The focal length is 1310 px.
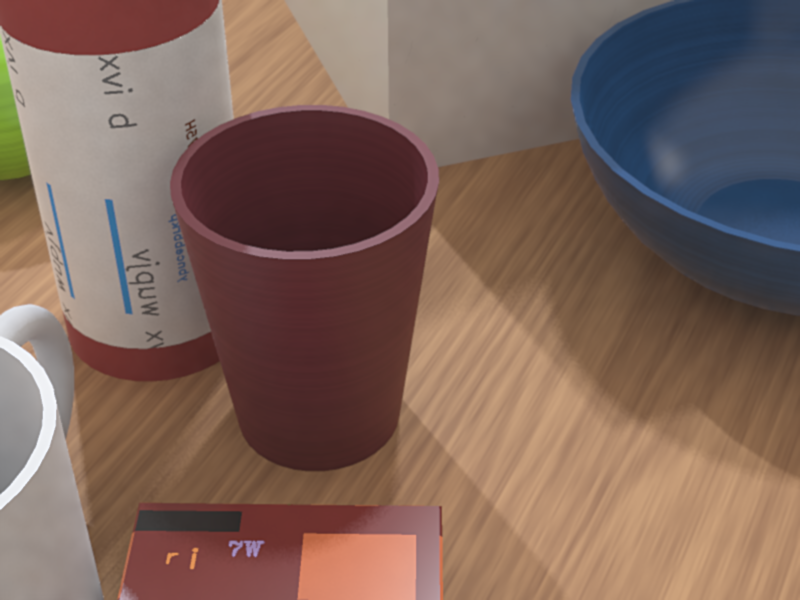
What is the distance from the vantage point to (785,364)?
1.444 feet

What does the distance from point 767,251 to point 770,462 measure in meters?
0.066

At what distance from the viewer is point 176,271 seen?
0.409m

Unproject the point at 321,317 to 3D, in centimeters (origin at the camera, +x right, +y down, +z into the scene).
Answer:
(-2.1, 0.5, 35.3)

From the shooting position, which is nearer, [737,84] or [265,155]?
[265,155]

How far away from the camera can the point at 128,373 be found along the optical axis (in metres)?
0.433

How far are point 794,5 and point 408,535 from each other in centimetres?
28.9

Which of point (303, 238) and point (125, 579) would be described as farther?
point (303, 238)

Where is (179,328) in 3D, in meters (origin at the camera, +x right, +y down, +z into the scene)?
(-0.071, 0.009, 0.423)

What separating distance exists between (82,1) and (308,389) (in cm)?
12.2

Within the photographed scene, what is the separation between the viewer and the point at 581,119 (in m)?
0.447

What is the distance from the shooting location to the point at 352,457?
1.321ft

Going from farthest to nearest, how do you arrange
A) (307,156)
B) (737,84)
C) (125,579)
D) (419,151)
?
(737,84) > (307,156) > (419,151) > (125,579)

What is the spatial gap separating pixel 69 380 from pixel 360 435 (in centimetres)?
8.7

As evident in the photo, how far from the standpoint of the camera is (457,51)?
499 millimetres

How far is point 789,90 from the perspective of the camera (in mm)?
526

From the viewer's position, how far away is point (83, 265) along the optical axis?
0.407 m
